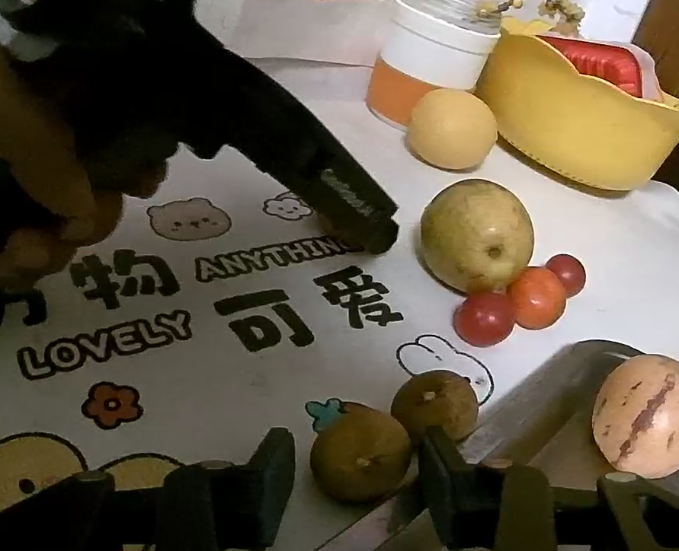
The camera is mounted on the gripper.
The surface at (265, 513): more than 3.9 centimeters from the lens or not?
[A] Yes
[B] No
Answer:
[A] Yes
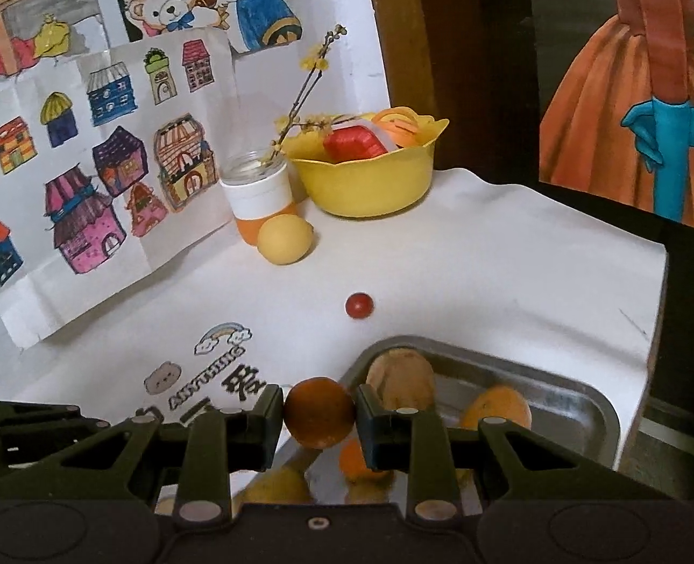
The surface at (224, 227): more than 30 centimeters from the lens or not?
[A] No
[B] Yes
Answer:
[B] Yes
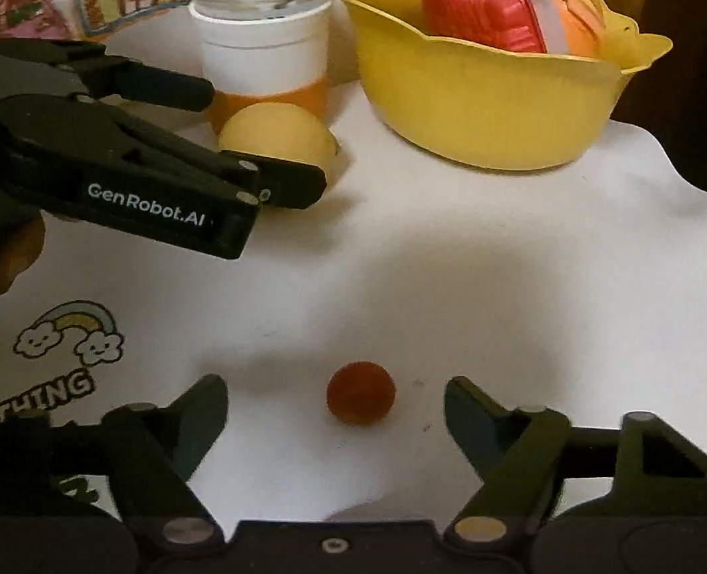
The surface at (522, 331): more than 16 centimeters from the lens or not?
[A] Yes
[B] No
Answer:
[A] Yes
